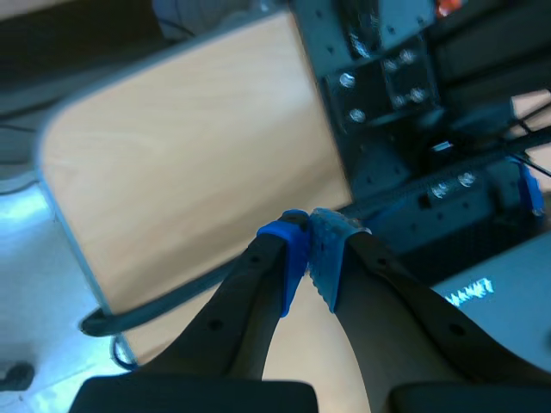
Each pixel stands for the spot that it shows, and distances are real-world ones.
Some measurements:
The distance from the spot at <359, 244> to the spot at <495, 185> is 31.0 cm.
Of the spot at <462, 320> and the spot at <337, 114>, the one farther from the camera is the spot at <337, 114>.
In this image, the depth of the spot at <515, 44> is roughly 18.4 cm.
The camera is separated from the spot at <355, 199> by 31.1 cm.
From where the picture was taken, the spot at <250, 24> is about 27.4 cm away.
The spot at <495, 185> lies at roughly 33.8 cm from the camera.
